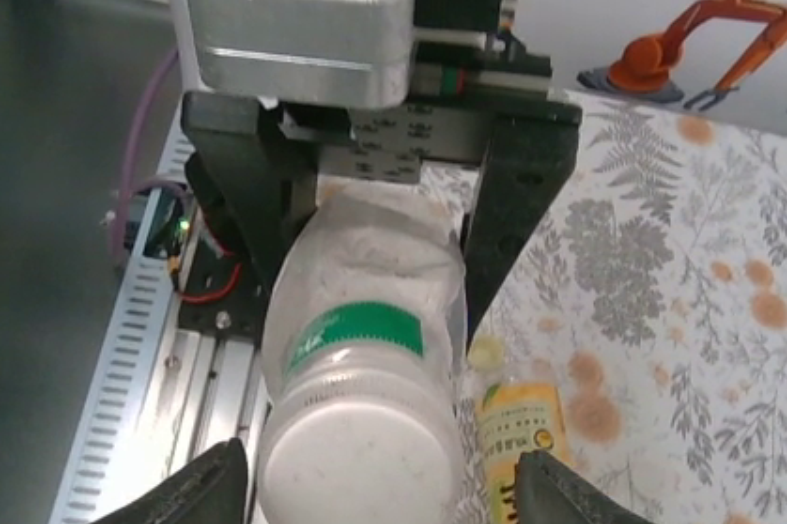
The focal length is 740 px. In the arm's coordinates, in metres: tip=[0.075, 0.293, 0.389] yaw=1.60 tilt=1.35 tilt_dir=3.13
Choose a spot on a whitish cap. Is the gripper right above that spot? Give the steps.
Whitish cap: pixel (359, 474)
Going straight down, the gripper lands at: (380, 463)
Error right in the picture ~ -0.005 m
Error up in the picture ~ -0.005 m
Picture right, in the arm's axes = (cos(yaw), sin(yaw)) = (cos(1.60), sin(1.60)) = (-0.029, 1.000)
Picture up, in the arm's axes = (-sin(yaw), cos(yaw)) = (-1.000, -0.029)
Move = error right * picture right + error up * picture up = -0.005 * (-0.029, 1.000) + (-0.005) * (-1.000, -0.029) = (0.005, -0.005) m
Goal = tip + move = (0.075, 0.293) + (0.005, -0.005) = (0.080, 0.288) m
Distance to move = sqrt(0.005**2 + (-0.005)**2) = 0.007 m
Lined up (within 0.02 m)? 0.007 < 0.02, so yes
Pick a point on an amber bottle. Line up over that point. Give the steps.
Amber bottle: pixel (513, 423)
Going straight down, the gripper lands at: (380, 463)
Error right in the picture ~ 0.147 m
Error up in the picture ~ 0.153 m
Picture right, in the arm's axes = (cos(yaw), sin(yaw)) = (cos(1.60), sin(1.60)) = (-0.029, 1.000)
Picture up, in the arm's axes = (-sin(yaw), cos(yaw)) = (-1.000, -0.029)
Move = error right * picture right + error up * picture up = 0.147 * (-0.029, 1.000) + 0.153 * (-1.000, -0.029) = (-0.157, 0.143) m
Goal = tip + move = (0.075, 0.293) + (-0.157, 0.143) = (-0.082, 0.436) m
Distance to move = sqrt((-0.157)**2 + 0.143**2) = 0.212 m
Already lined up (within 0.02 m)? 0.212 >= 0.02, so no
